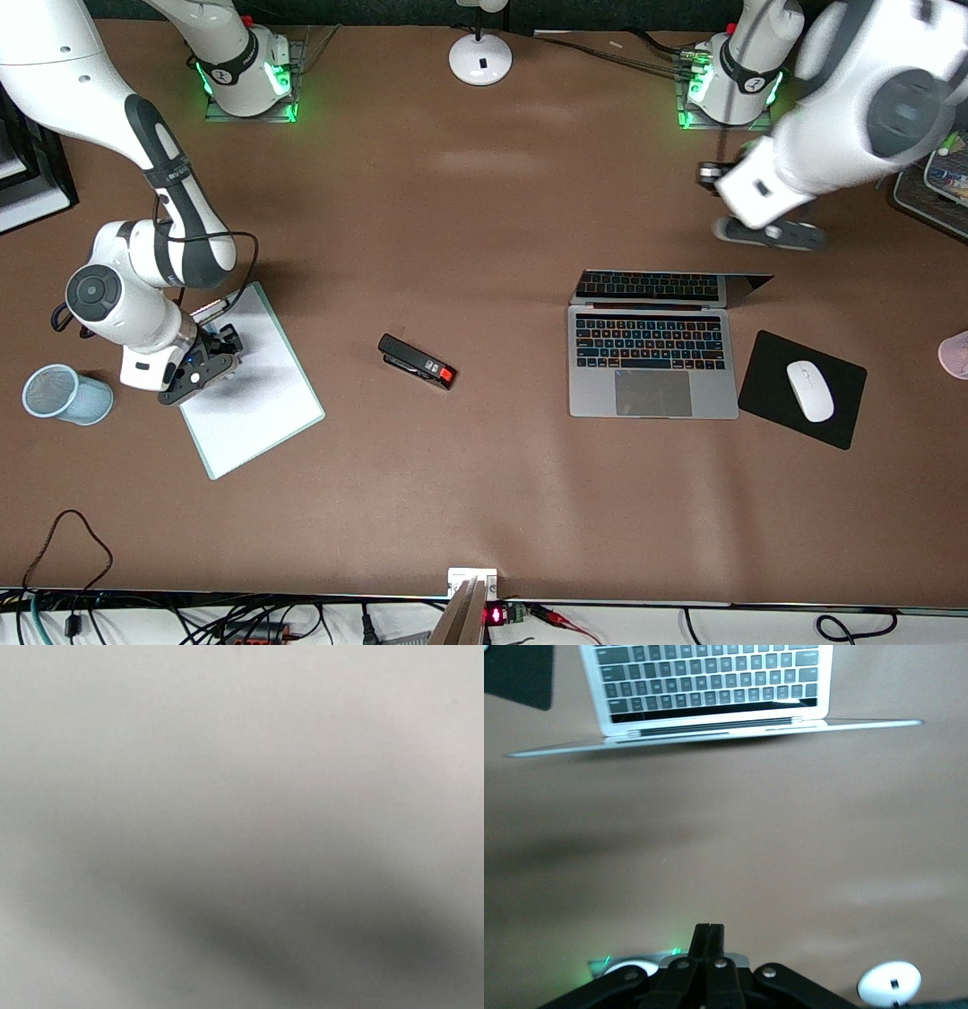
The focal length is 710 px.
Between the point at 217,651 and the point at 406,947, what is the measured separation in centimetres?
8.0

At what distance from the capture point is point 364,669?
0.159 m

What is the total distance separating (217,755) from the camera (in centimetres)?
16.6

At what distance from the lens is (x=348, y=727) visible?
0.526ft

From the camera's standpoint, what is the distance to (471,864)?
15.6 cm

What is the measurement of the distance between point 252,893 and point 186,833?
0.81 inches

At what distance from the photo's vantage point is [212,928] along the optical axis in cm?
16.8

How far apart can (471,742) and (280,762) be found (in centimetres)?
4.4

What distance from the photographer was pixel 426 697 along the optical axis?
15.7 cm

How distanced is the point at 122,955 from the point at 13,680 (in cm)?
6.8

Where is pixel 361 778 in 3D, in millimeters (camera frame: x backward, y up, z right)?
(-160, 11, 27)

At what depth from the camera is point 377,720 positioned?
15.9cm

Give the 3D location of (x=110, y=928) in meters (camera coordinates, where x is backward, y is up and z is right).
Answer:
(-0.173, -0.024, -0.030)

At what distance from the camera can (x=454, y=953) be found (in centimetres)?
15.8

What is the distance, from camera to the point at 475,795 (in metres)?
0.155

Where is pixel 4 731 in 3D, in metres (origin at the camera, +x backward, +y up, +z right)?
(-0.175, 0.022, -0.053)

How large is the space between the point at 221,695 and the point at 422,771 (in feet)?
0.161
